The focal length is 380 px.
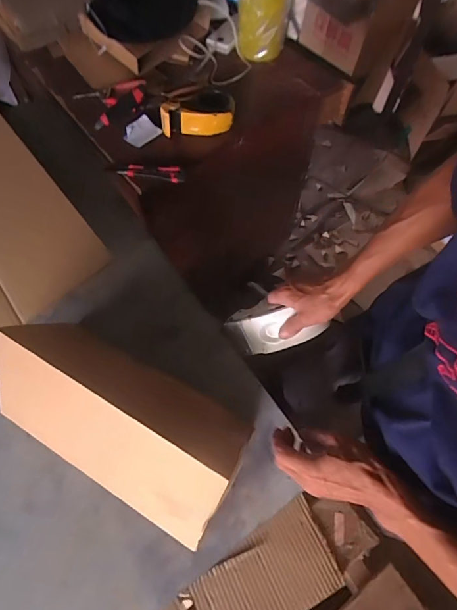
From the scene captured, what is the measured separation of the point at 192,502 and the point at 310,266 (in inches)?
53.01

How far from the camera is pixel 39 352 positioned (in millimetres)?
539

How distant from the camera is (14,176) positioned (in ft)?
2.580

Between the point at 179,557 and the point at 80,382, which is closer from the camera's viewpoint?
the point at 80,382

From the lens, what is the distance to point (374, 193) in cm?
202.5

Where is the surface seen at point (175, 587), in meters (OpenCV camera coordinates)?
(-0.078, 0.399, 0.571)

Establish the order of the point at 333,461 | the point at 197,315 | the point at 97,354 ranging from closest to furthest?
1. the point at 333,461
2. the point at 97,354
3. the point at 197,315

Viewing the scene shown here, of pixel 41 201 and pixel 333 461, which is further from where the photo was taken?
pixel 41 201

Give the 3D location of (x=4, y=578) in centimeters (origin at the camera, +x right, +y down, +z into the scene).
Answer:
(-32.4, 39.1, 56.4)

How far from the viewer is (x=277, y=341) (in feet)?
2.037

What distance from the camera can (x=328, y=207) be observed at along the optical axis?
1.908 m

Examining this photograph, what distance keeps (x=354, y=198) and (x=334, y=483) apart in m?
1.795

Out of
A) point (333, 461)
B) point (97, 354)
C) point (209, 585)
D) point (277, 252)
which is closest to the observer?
point (333, 461)

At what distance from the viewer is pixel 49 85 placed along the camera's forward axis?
105.8 cm

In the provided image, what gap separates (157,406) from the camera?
566 millimetres

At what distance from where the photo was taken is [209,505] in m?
0.502

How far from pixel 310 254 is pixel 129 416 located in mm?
1411

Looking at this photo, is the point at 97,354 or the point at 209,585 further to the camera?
the point at 97,354

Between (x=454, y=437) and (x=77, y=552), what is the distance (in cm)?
54.1

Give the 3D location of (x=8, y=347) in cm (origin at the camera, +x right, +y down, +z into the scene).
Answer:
(-32.1, 5.9, 54.5)

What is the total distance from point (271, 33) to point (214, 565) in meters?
1.230

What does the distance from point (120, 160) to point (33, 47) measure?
25.61 inches

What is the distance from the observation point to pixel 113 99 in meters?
0.994
